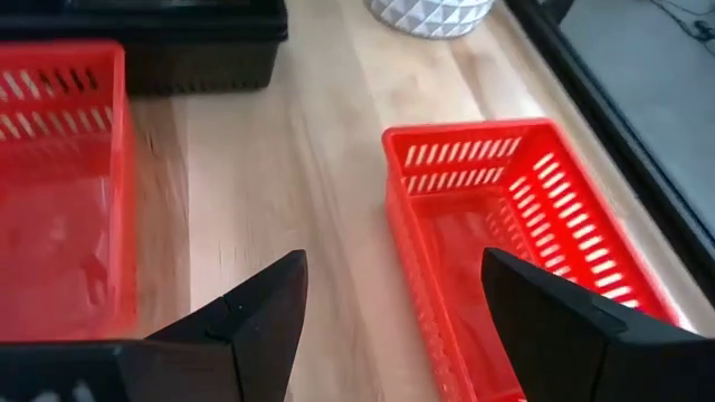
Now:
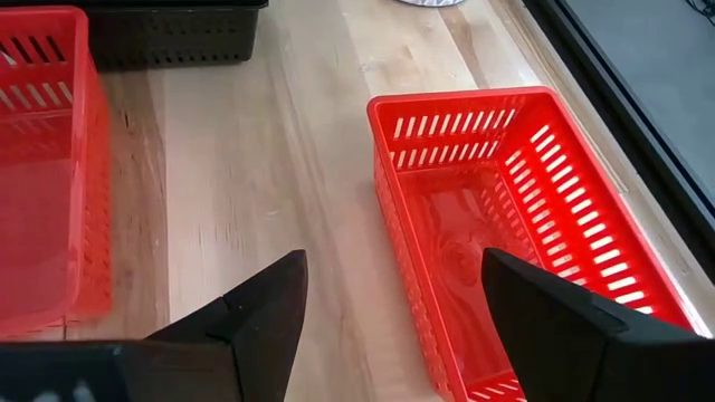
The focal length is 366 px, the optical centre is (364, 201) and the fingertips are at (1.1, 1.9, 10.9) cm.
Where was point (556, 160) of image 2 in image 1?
[558, 187]
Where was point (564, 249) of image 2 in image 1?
[568, 272]
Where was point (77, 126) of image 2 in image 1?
[115, 150]
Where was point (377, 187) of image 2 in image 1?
[388, 210]
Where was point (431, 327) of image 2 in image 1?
[443, 346]
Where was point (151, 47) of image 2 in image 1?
[176, 76]
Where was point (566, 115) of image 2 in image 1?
[567, 144]
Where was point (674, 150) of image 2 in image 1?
[671, 177]
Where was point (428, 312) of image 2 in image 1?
[439, 330]
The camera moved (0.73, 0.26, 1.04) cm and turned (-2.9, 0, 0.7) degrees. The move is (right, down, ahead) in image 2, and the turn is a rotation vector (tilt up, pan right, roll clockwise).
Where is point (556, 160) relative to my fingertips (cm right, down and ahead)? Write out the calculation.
Same point in image 1: (558, 187)
Lens distortion: small
Corrected for the turn = (558, 187) rotated by (2.9, 0, -0.7) degrees = (558, 166)
Disparity in y = 166 − 160 = 6 px, too small to triangulate
Estimated depth ≈ 20.6 cm
Right of the camera = (x − centre x) × depth ÷ focal length = (556 − 364) × 20.6 ÷ 366 = 10.8 cm
Down from the camera = (y − centre y) × depth ÷ focal length = (160 − 201) × 20.6 ÷ 366 = -2.3 cm
Offset = (right, down, depth) − fingertips = (10.8, -2.3, 20.6) − (1.1, 1.9, 10.9) = (9.7, -4.2, 9.7) cm
Between the fingers? no
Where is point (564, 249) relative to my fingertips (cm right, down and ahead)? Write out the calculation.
Same point in image 1: (568, 272)
Lens distortion: small
Corrected for the turn = (568, 272) rotated by (2.9, 0, -0.7) degrees = (567, 250)
Disparity in x = 567 − 564 = 3 px, too small to triangulate
Estimated depth ≈ 20.5 cm
Right of the camera = (x − centre x) × depth ÷ focal length = (564 − 364) × 20.5 ÷ 366 = 11.2 cm
Down from the camera = (y − centre y) × depth ÷ focal length = (249 − 201) × 20.5 ÷ 366 = 2.7 cm
Offset = (right, down, depth) − fingertips = (11.2, 2.7, 20.5) − (1.1, 1.9, 10.9) = (10.1, 0.8, 9.6) cm
Between the fingers? no
